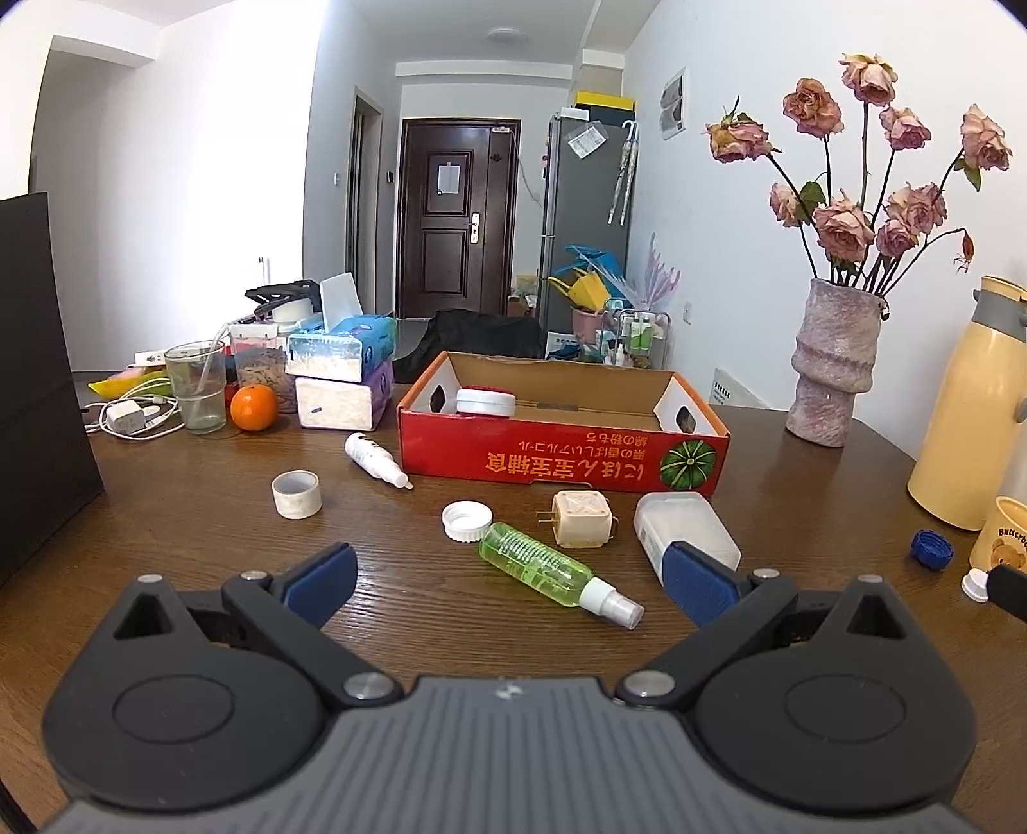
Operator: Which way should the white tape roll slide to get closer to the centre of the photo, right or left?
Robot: Right.
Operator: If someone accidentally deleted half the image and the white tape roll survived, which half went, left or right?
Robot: Right.
